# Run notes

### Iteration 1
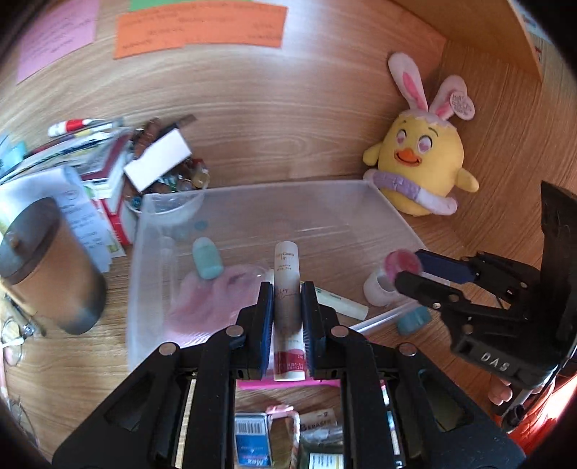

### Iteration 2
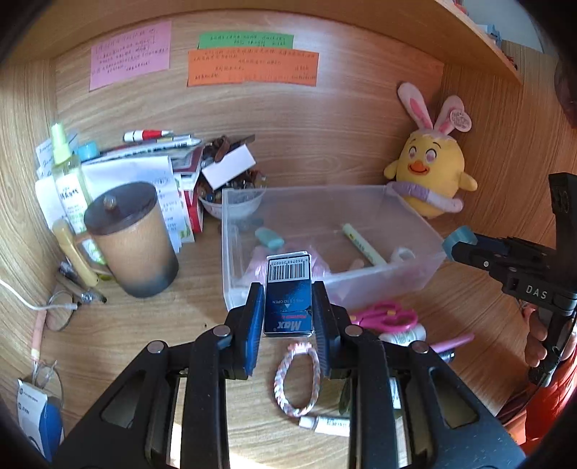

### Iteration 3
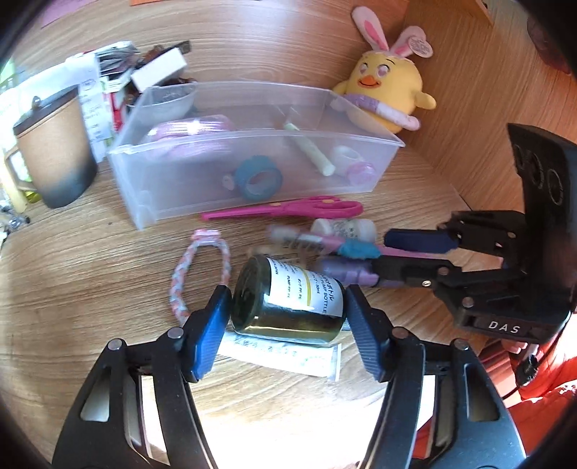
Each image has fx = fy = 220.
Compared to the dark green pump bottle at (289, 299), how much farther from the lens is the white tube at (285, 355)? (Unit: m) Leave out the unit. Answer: 0.022
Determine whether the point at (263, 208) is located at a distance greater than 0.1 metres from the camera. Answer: yes
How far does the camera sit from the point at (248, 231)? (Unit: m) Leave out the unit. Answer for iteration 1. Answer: 0.278
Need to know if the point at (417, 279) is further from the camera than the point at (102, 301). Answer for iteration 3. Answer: no
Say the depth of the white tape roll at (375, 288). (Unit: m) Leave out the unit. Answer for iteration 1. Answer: 0.209
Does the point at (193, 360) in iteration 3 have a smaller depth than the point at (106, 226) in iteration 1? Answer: yes
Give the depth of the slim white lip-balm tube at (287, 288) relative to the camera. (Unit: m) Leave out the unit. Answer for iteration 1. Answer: 0.117
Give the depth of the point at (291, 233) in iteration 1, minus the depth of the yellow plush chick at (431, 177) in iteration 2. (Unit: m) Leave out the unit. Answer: -0.053
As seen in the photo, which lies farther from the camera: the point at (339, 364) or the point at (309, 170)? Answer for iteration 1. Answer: point at (309, 170)
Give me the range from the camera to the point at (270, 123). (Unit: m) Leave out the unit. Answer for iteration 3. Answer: 0.320
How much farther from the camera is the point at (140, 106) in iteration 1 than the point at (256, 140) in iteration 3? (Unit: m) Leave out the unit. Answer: 0.060
